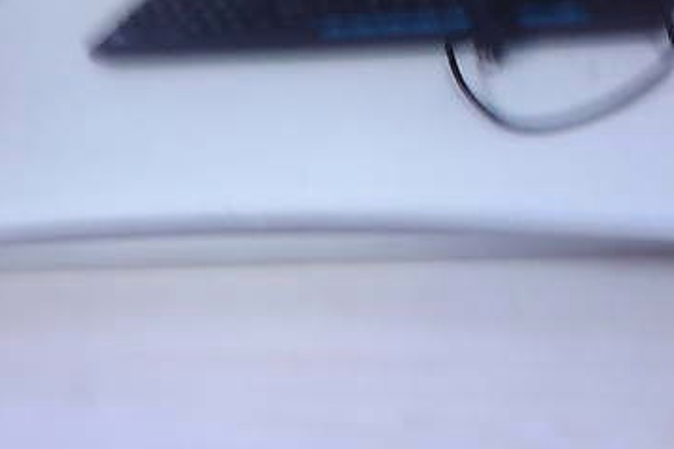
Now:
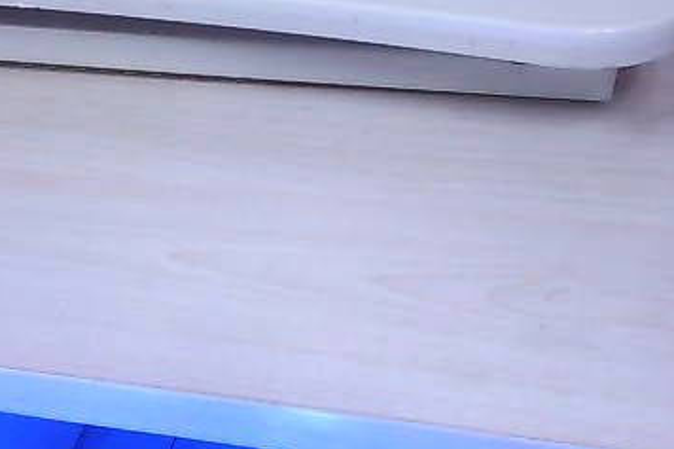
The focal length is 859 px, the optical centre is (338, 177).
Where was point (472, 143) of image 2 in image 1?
[627, 297]
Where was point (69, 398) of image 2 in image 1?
out of view
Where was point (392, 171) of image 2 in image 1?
[563, 330]
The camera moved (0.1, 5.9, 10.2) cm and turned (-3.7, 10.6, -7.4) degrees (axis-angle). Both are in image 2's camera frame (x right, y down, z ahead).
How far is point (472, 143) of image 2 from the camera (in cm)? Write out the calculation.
In image 1: (627, 297)
Lens distortion: small
With the camera's turn undone = (627, 297) rotated by (3.7, -10.6, 7.4) degrees = (444, 262)
Disparity in y = 262 - 143 = 119 px
Pixels from centre = 262 - 177 = 85 px
Depth = (focal length * move down - pixels from centre * move ahead) / disparity = (859 * 5.9 - 85 * 10.2) / 119 = (5068.1 - 867) / 119 = 4201.1 / 119 = 35.3 cm
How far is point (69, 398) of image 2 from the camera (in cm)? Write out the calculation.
In image 1: out of view, so can't triangulate
Estimated depth ~ 28.2 cm
